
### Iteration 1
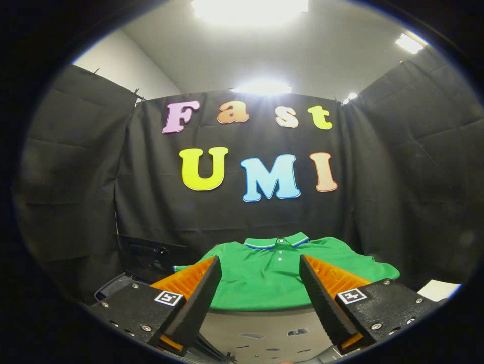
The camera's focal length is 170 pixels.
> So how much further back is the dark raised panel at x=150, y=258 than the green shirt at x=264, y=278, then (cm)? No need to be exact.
Around 21 centimeters
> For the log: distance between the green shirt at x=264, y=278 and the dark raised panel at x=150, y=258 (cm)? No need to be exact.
Around 43 centimeters

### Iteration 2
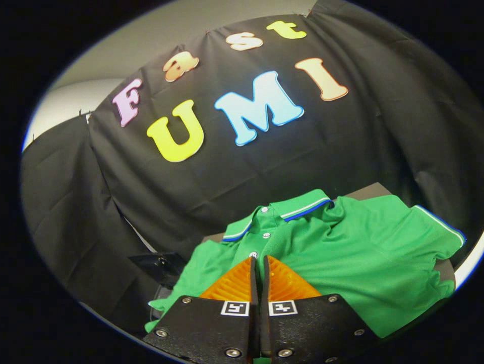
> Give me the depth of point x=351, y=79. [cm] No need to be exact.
Around 52 centimeters

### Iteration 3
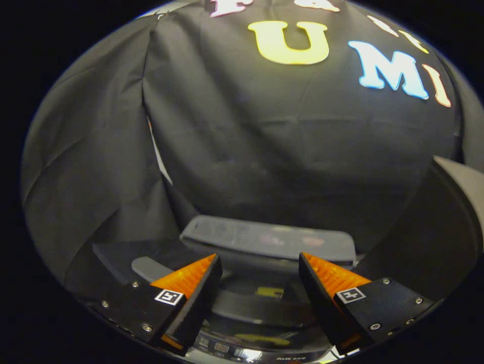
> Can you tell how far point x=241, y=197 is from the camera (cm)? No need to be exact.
Around 69 centimeters
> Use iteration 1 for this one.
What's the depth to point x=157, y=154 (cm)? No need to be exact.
Around 100 centimeters
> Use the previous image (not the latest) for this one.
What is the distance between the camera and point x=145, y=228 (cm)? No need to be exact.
Around 86 centimeters
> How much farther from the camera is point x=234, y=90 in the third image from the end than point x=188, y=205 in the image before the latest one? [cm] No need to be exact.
35 centimeters
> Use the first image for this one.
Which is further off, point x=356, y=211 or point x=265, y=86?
Point x=265, y=86
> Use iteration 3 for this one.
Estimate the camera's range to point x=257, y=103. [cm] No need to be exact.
Around 53 centimeters
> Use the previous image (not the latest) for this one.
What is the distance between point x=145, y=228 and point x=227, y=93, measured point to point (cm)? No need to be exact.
Around 98 centimeters
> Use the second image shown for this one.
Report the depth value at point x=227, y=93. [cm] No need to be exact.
Around 69 centimeters
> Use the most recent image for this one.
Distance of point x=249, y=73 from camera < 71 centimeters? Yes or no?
Yes
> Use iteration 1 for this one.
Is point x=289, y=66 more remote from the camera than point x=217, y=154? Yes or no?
Yes
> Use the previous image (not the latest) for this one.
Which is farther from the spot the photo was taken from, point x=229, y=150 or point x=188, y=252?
Point x=188, y=252
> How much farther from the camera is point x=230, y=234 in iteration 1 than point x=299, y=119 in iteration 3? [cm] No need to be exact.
40 centimeters
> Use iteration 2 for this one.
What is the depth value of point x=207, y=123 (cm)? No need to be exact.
Around 76 centimeters
